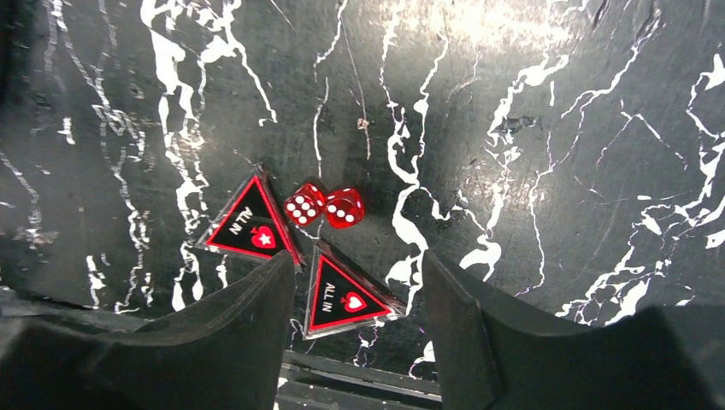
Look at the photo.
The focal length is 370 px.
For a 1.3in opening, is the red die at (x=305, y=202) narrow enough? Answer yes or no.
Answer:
yes
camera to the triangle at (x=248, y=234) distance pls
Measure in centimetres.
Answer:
The camera is 22.3cm from the triangle at (x=248, y=234).
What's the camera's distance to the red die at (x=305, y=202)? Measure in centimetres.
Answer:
It's 20.0cm away.
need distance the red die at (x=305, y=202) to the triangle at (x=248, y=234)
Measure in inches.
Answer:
I get 1.9in.
